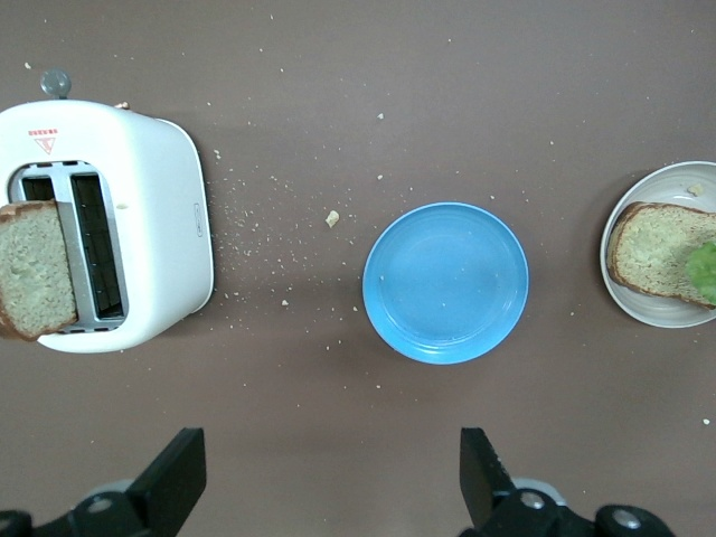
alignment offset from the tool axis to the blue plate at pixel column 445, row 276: Right 4.4 inches, then up 1.0 inches.
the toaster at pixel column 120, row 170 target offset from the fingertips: Left 7.5 inches, then up 5.1 inches, then forward 8.1 inches.
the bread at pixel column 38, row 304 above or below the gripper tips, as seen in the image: Above.
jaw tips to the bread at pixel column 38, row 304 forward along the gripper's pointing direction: 7.2 inches.
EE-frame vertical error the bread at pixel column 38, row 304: Up 0.8 inches.
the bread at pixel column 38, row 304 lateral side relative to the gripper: Left.
